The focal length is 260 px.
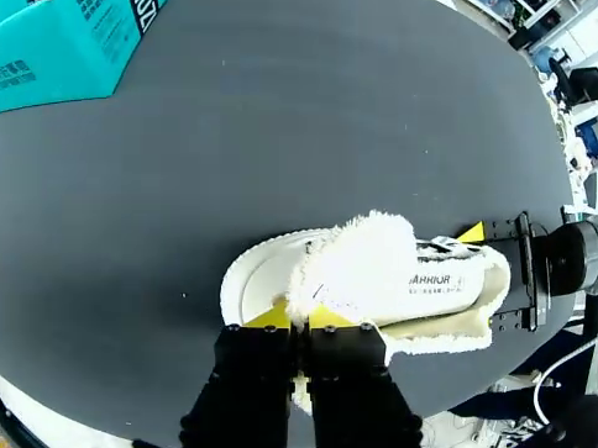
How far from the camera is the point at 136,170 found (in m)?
0.19

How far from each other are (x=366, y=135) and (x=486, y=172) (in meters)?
0.18

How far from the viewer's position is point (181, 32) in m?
0.22

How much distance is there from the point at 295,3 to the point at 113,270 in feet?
1.22

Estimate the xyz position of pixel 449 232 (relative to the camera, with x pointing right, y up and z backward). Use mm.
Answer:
(157, -11, -242)

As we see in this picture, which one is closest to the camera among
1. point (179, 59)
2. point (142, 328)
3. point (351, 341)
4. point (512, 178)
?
point (351, 341)

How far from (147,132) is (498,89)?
1.721 ft

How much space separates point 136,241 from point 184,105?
130 millimetres

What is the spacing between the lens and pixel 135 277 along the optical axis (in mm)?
182

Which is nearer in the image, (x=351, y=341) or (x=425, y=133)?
(x=351, y=341)

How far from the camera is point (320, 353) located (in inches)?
3.36

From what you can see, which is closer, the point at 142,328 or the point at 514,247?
the point at 142,328

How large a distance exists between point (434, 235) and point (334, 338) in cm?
19.3

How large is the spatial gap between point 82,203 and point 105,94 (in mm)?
114

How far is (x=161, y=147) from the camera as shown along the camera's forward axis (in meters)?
0.20

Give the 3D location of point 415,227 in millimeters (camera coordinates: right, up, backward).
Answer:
(112, -5, -234)

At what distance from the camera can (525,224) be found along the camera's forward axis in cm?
22.1

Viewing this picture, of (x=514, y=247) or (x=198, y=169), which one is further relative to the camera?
(x=514, y=247)

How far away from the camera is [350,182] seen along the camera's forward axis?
0.746ft

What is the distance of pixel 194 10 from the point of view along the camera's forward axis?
0.23 meters

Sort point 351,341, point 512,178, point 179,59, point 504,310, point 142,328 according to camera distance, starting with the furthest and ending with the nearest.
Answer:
point 512,178
point 504,310
point 179,59
point 142,328
point 351,341

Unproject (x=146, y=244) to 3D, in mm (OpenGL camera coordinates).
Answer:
(-124, -19, -187)

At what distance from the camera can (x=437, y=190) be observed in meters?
0.25
